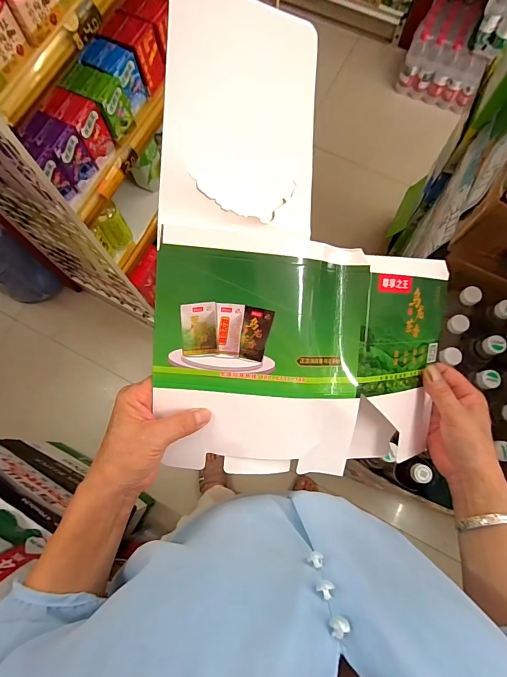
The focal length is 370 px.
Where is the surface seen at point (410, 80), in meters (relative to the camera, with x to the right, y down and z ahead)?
(0.633, -1.040, 1.611)

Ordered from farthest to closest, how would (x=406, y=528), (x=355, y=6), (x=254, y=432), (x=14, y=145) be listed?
(x=355, y=6)
(x=406, y=528)
(x=14, y=145)
(x=254, y=432)

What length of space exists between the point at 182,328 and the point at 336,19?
80.01 inches

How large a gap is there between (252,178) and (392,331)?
183 mm

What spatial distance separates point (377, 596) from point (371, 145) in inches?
87.16

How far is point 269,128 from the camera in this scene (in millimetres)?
326

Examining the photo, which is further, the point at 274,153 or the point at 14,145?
the point at 14,145

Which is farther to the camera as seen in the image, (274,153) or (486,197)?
(486,197)

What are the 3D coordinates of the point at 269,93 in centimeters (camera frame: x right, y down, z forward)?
(1.2, -20.2, 32.5)

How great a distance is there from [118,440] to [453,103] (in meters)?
1.928

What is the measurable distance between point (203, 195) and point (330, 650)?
0.963ft

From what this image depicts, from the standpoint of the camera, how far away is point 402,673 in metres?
0.150

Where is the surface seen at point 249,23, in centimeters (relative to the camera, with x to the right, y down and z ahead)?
(-0.4, -24.9, 31.5)

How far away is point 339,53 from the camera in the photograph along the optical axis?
1.834m

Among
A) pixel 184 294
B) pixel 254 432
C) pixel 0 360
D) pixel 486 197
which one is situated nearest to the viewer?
pixel 184 294

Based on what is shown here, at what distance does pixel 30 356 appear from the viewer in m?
1.373

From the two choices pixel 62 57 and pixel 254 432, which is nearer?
pixel 254 432

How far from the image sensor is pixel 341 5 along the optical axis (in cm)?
168.8

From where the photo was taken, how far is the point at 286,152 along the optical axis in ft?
1.091

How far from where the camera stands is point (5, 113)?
1.806 ft

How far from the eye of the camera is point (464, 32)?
145.0 centimetres

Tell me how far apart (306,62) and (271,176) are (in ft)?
0.341

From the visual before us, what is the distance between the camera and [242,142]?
31.6 cm
